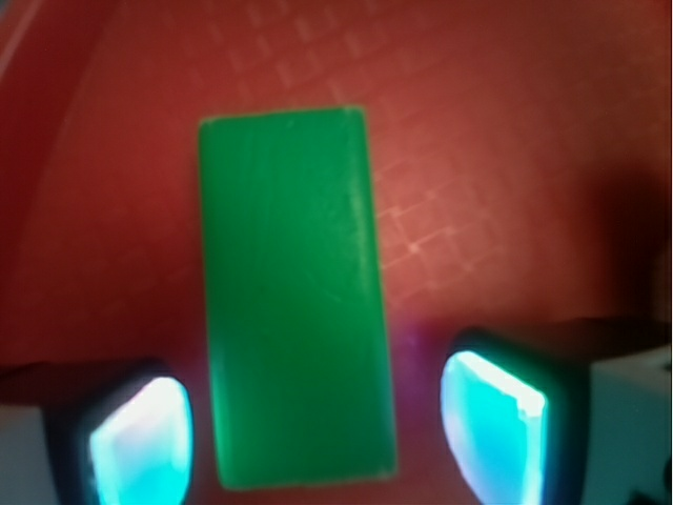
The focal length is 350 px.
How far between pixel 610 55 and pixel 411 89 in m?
0.053

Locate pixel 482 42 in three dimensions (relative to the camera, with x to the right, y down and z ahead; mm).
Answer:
(37, -49, 75)

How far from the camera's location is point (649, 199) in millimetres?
74

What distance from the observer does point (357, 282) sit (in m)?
0.060

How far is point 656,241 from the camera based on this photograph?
2.90 inches

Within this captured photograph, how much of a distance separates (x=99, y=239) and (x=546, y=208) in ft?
0.318

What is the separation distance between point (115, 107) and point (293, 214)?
1.95 inches

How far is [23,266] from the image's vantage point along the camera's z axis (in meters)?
0.072

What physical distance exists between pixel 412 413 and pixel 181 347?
1.99 inches

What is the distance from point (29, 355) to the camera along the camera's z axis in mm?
71

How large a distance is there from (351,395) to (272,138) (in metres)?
0.047

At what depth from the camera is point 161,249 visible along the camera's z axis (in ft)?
0.237

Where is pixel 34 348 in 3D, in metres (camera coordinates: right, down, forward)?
(-0.063, 0.020, 0.071)

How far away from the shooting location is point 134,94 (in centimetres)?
7.3

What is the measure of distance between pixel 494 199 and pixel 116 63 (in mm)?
89

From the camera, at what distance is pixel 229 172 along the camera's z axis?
0.061 m

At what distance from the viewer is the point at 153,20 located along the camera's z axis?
0.243 feet

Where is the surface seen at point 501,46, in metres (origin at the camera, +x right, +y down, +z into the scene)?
(0.041, -0.048, 0.075)
